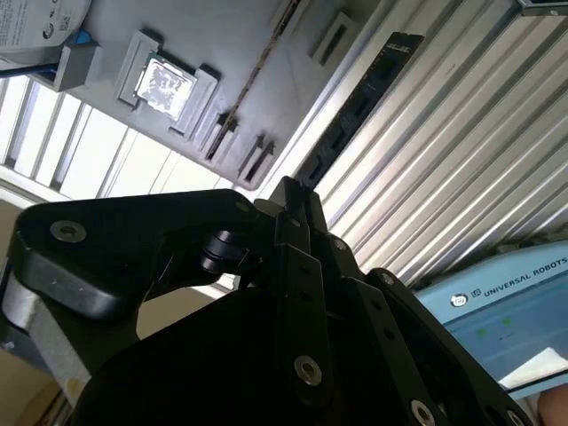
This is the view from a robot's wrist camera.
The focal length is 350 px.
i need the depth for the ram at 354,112 0.14m
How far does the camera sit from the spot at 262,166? 0.28m
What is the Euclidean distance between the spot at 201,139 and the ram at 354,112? 0.18m
